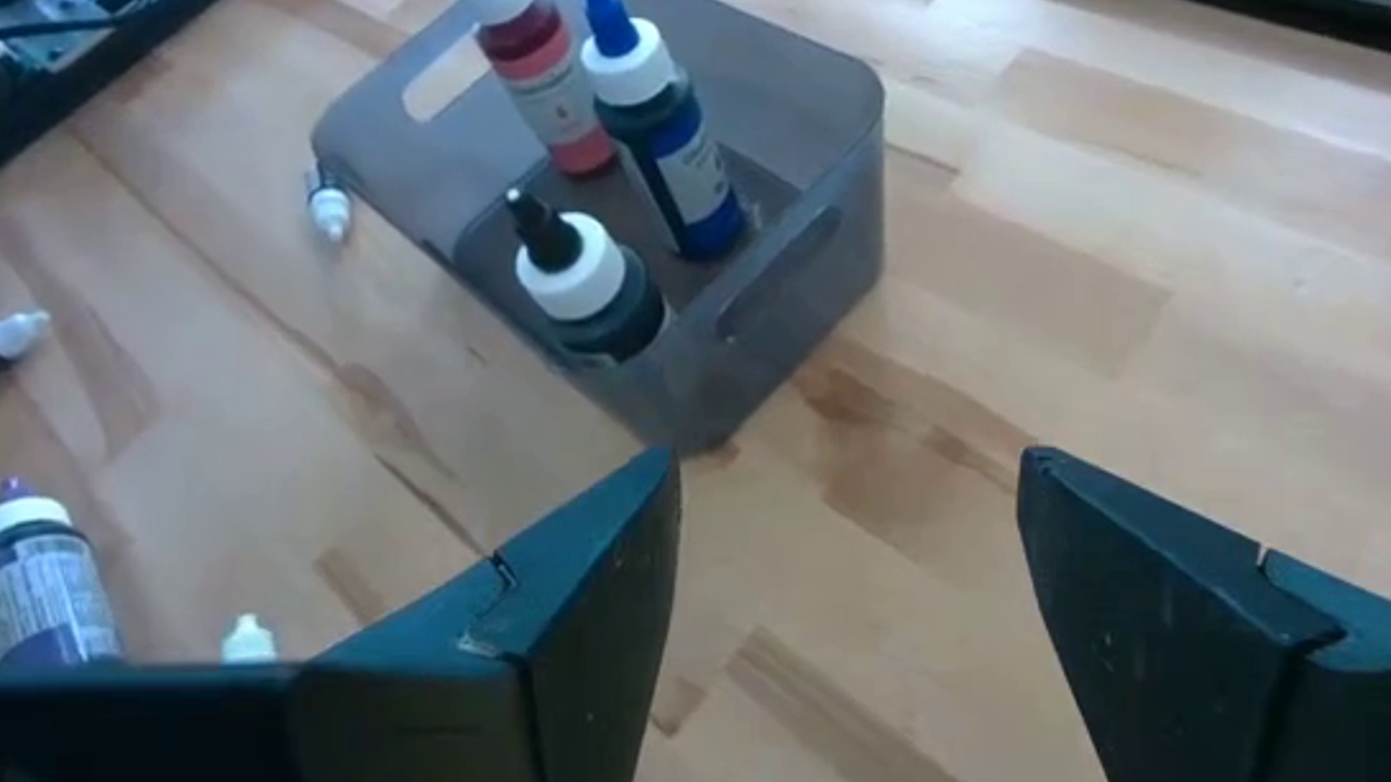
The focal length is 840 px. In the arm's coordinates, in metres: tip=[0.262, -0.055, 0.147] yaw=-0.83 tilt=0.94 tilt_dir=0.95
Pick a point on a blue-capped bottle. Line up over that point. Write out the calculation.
Blue-capped bottle: at (648, 108)
Going straight down, the gripper lands at: (978, 693)
Offset right in the image ≈ -0.081 m
Offset up in the image ≈ 0.171 m
Image right, in the arm's axes = (cos(yaw), sin(yaw)) = (cos(-0.83), sin(-0.83)) = (0.675, -0.738)
Image up, in the arm's axes = (-sin(yaw), cos(yaw)) = (0.738, 0.675)
Move = offset right · image right + offset up · image up = -0.081 · (0.675, -0.738) + 0.171 · (0.738, 0.675) = (0.072, 0.175) m
Goal = tip + move = (0.262, -0.055) + (0.072, 0.175) = (0.334, 0.120) m
Distance to move = √(0.072² + 0.175²) = 0.189 m
Lined up already (within 0.02 m)? 0.189 ≥ 0.02, so no
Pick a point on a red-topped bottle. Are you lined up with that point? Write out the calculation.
Red-topped bottle: at (522, 34)
Going straight down, the gripper lands at: (978, 693)
Offset right in the image ≈ -0.140 m
Offset up in the image ≈ 0.231 m
Image right, in the arm's axes = (cos(yaw), sin(yaw)) = (cos(-0.83), sin(-0.83)) = (0.675, -0.738)
Image up, in the arm's axes = (-sin(yaw), cos(yaw)) = (0.738, 0.675)
Move = offset right · image right + offset up · image up = -0.140 · (0.675, -0.738) + 0.231 · (0.738, 0.675) = (0.076, 0.259) m
Goal = tip + move = (0.262, -0.055) + (0.076, 0.259) = (0.338, 0.204) m
Distance to move = √(0.076² + 0.259²) = 0.270 m
Lined up (within 0.02 m)? 0.270 ≥ 0.02, so no
